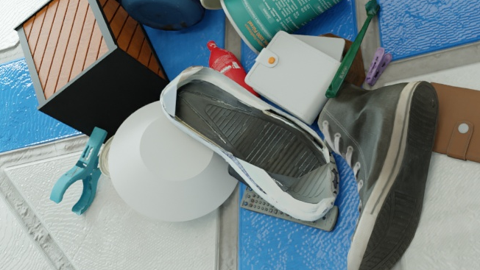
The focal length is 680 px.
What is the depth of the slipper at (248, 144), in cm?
85.4
